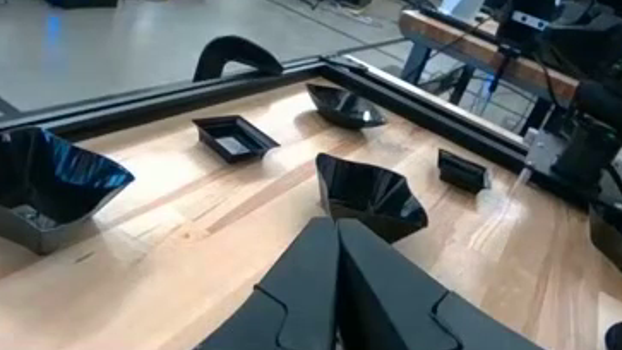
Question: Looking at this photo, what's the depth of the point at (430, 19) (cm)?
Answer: Its depth is about 184.8 centimeters.

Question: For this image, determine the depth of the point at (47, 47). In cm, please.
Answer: It's roughly 285.1 centimeters from the lens.

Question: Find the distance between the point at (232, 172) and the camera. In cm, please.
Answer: The point at (232, 172) sits about 47.6 centimeters away.

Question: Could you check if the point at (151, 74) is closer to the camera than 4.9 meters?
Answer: yes

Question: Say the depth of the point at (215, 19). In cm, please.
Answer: About 434.3 centimeters from the camera.

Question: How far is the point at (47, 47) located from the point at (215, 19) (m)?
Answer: That's roughly 1.714 meters.

